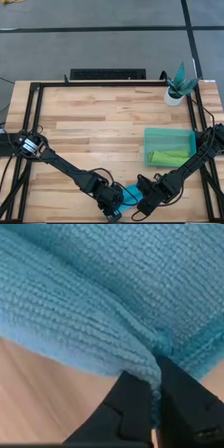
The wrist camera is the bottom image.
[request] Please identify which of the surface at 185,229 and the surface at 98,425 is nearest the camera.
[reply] The surface at 98,425.
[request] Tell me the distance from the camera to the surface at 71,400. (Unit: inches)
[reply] Approx. 5.1 in.
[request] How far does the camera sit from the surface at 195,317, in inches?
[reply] Approx. 4.8 in.
